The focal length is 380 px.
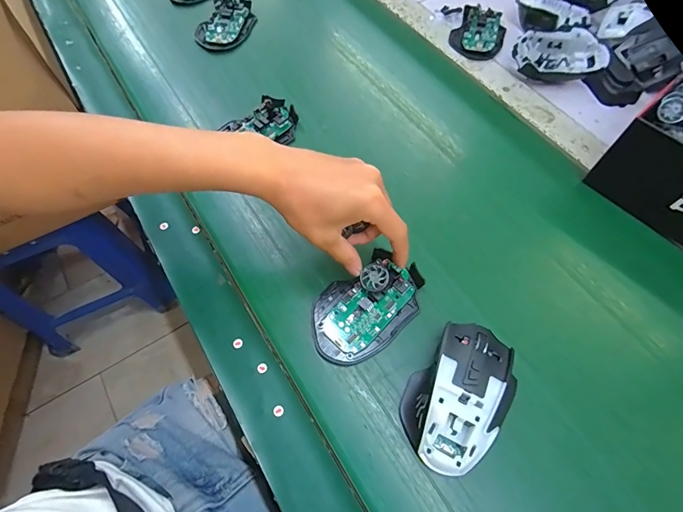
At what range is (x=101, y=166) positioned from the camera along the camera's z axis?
0.260m

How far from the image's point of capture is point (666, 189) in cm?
37.5

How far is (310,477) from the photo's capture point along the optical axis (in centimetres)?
29.4

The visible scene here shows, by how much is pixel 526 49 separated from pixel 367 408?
0.497 metres

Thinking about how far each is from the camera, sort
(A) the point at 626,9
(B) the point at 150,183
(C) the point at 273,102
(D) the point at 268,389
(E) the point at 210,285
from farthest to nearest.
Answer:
(A) the point at 626,9 > (C) the point at 273,102 > (E) the point at 210,285 > (D) the point at 268,389 > (B) the point at 150,183

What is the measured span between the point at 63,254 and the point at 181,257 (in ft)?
3.604

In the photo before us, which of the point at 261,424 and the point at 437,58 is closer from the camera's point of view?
the point at 261,424

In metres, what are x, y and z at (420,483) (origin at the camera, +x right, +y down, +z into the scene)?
(0.060, 0.173, 0.291)

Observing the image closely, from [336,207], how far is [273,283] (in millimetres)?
124

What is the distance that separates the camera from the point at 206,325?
1.139 ft

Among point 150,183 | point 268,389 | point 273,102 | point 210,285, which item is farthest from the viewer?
point 273,102

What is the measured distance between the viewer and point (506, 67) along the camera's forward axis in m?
0.529

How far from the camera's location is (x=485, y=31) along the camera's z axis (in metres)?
0.551

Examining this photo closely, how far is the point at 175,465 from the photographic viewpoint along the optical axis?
0.430 m

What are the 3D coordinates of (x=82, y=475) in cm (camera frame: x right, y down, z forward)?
(-27.6, 23.4, 40.8)

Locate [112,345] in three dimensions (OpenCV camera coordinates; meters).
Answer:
(-0.642, 0.252, 1.073)

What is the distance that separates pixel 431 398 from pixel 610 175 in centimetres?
31.1

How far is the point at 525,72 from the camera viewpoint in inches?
20.02

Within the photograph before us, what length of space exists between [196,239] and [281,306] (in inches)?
4.56

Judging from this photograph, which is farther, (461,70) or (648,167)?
(461,70)

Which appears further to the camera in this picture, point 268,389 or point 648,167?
point 648,167

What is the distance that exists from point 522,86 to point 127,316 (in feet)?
3.652

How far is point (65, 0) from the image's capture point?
59.0 centimetres
